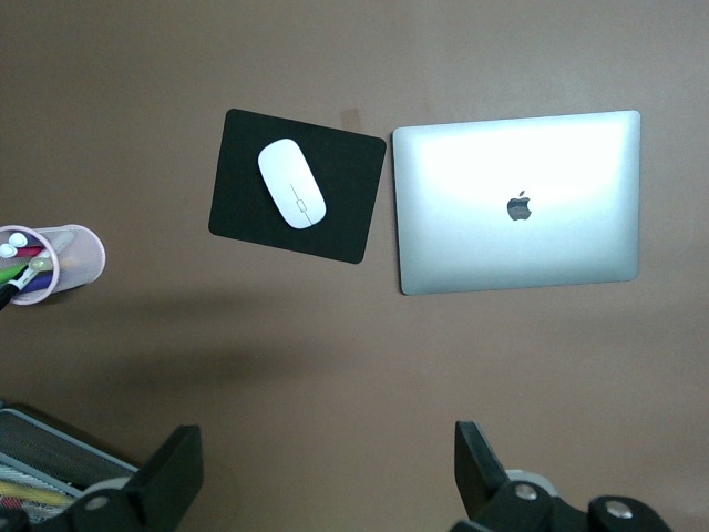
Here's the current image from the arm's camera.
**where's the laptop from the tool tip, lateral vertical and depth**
About 0.208m right, 0.113m up and 0.382m forward.

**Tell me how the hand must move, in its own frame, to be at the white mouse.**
About 0.070m left, 0.135m up and 0.373m forward.

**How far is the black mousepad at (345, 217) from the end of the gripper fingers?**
Distance is 0.407m.

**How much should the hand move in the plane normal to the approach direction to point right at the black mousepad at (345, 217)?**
The gripper should go 0.007m left and 0.096m up.

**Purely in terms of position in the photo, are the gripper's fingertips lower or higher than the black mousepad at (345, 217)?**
The gripper's fingertips are lower in the photo.

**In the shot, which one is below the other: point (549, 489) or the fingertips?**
In the shot, point (549, 489) is below the fingertips.

